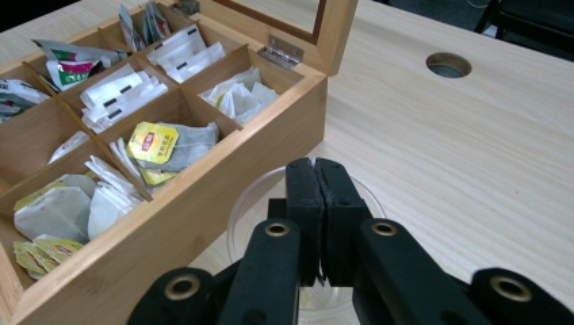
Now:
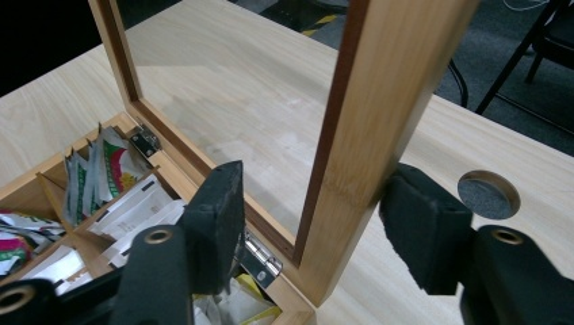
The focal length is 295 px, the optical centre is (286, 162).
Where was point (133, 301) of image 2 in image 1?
on the gripper
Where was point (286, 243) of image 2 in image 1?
[305, 33]
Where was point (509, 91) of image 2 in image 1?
hidden
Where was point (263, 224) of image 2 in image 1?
[288, 27]
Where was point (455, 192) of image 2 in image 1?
[424, 65]
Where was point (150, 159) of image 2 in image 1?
[192, 16]
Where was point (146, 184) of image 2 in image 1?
[191, 30]
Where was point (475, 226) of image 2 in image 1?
[439, 81]
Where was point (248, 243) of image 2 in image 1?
[275, 50]
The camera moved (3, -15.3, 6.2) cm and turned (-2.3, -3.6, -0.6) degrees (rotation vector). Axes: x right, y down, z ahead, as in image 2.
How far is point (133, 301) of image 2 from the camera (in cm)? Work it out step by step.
Match in image 1: it moves with the camera, so can't triangulate
Depth by eye ≈ 4.9 cm
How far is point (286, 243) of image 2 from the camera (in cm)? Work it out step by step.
Match in image 1: (305, 33)
Lens distortion: small
With the camera's turn undone = (305, 33) rotated by (2.3, 3.6, 0.6) degrees = (326, 18)
Disparity in y = 18 − 243 = -225 px
Pixels from centre = 18 − 162 = -144 px
Depth = (focal length × move down − pixels from centre × move ahead) ÷ disparity = (295 × (-15.3) − (-144) × 6.2) ÷ (-225) = (-4513.5 − (-892.8)) ÷ (-225) = -3620.7 ÷ (-225) = 16.1 cm
